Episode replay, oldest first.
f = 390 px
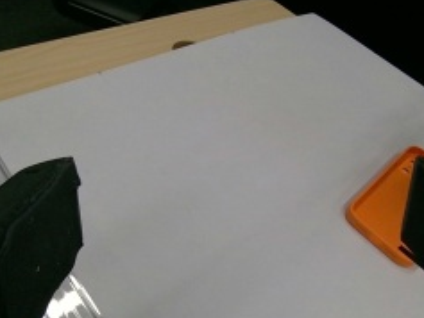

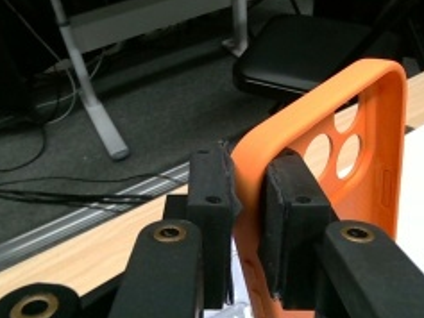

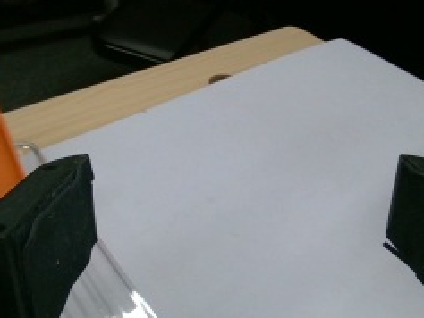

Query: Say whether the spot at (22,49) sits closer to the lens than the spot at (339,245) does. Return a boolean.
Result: false
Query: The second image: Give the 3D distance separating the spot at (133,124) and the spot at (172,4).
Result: About 51.6 centimetres.
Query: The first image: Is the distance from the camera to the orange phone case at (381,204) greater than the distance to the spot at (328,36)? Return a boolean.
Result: false
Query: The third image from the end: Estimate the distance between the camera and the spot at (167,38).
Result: That's 52.6 centimetres.
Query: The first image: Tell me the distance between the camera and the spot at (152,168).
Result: It's 34.1 centimetres away.
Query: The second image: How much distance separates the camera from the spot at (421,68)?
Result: Looks like 132.4 centimetres.
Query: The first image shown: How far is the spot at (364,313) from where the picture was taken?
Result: Looks like 29.1 centimetres.
